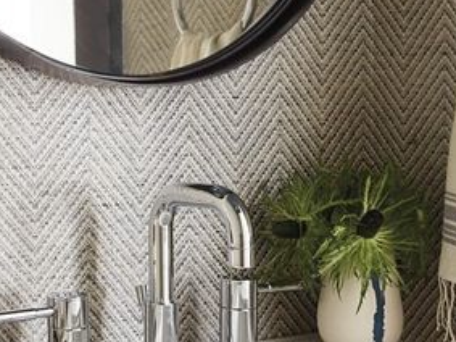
[request] Is distance camera to the white ceramic vase smaller than 1 meter?
[reply] no
[request] From the camera, how far is the chrome hardware seen at (228,291)? Tell me briefly.
[reply] It's about 2.10 meters away.
[request] Depth estimate for the spot at pixel (405,92), please. Tell me briefly.
[reply] Close to 2.30 meters.
[request] How far off is the white ceramic vase seen at (360,316) from the chrome hardware seen at (228,291)? Tell me briefly.
[reply] I'd say 0.15 meters.
